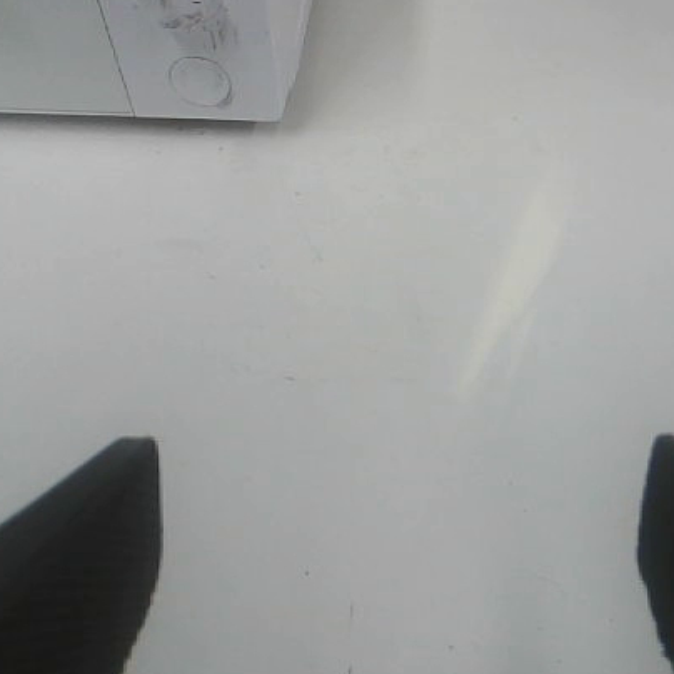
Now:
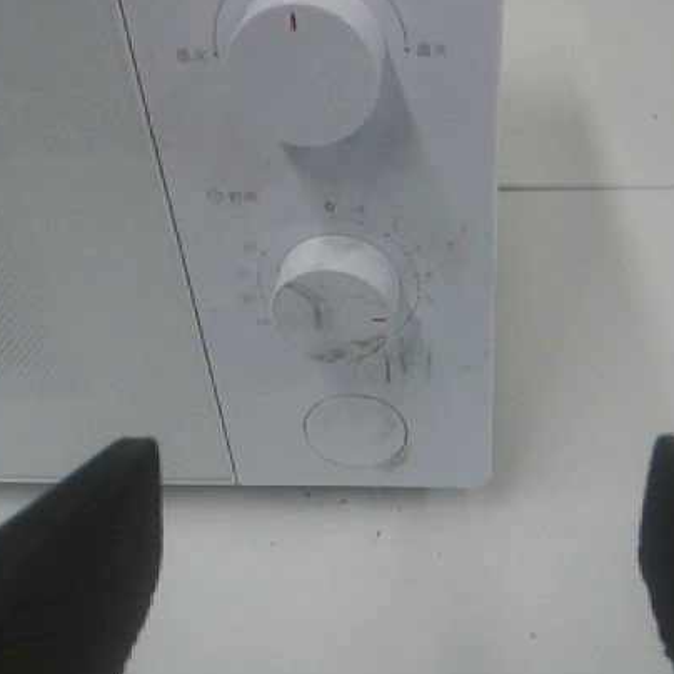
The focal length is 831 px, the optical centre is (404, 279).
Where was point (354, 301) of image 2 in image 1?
out of view
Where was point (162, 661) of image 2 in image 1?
[93, 201]
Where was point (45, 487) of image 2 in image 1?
[16, 120]
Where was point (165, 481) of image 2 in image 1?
[89, 113]
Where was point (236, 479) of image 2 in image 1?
[133, 112]
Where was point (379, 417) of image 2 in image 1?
[212, 72]
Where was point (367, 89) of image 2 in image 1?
out of view
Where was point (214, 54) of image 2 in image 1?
out of view
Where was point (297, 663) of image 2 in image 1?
[168, 203]
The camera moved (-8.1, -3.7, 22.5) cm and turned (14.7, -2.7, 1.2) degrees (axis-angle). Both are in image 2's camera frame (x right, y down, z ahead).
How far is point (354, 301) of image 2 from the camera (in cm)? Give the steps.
Match in image 1: out of view, so can't triangulate
Depth by eye ≈ 23.6 cm
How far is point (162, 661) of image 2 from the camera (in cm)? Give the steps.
Match in image 1: (93, 201)
Lens distortion: small
With the camera's turn undone = (93, 201) rotated by (-14.7, 2.7, -1.2) degrees = (135, 421)
Parallax in y = 421 - 661 = -240 px
Pixels from centre = 421 - 279 = 142 px
Depth = (focal length * move down - pixels from centre * move ahead) / parallax = (831 * (-3.7) - 142 * 22.5) / (-240) = (-3074.7 - 3195) / (-240) = -6269.7 / (-240) = 26.1 cm
